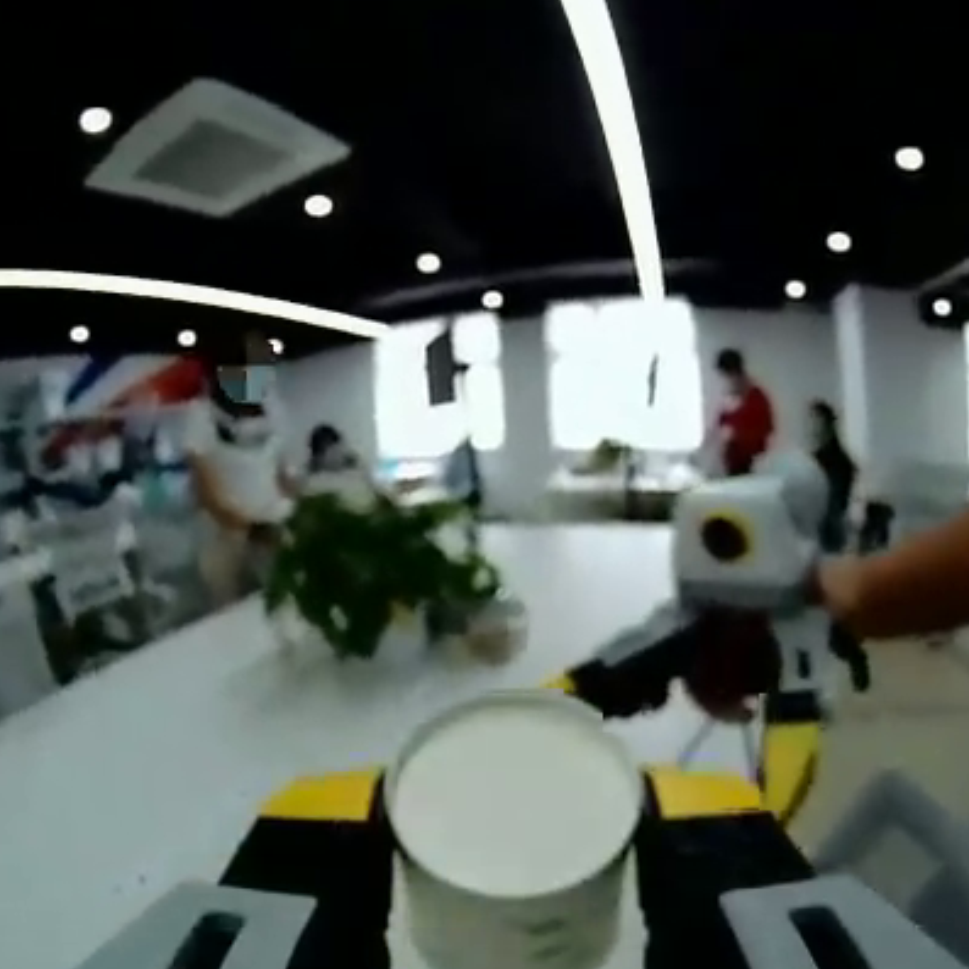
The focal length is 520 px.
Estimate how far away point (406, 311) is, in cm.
568.2
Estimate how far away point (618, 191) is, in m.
3.079
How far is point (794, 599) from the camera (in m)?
0.237
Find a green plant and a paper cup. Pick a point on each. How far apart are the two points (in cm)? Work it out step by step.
Green plant: at (352, 567), depth ≈ 74.1 cm
Paper cup: at (513, 799), depth ≈ 9.4 cm
Offset across the image ≈ 22.1 cm
Depth offset = 74.1 − 9.4 = 64.7 cm
Total distance = √(offset across the image² + depth offset²) = √(22.1² + 64.7²) = 68.4 cm
